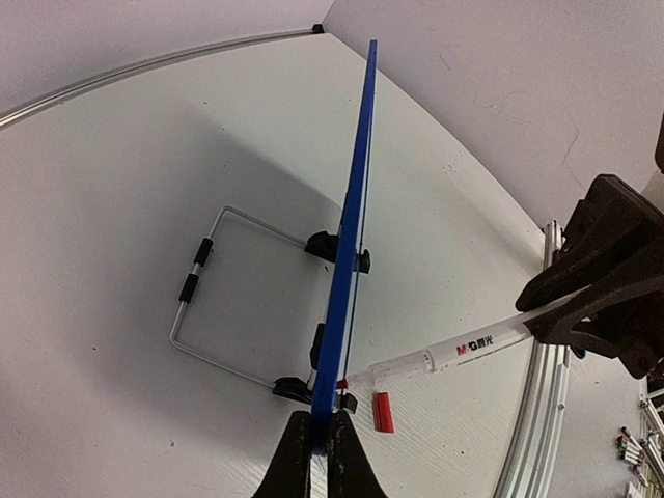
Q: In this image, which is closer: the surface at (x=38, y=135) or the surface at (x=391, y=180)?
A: the surface at (x=38, y=135)
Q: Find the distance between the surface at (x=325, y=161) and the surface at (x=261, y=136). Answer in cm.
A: 9.3 cm
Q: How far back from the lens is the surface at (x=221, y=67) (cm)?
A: 49.2 cm
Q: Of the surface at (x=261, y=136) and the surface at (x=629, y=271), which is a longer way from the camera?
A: the surface at (x=261, y=136)
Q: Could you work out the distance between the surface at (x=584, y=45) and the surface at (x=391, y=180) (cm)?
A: 51.7 cm
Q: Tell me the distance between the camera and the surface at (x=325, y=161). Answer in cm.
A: 47.6 cm
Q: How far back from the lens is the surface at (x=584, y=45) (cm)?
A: 49.5 cm
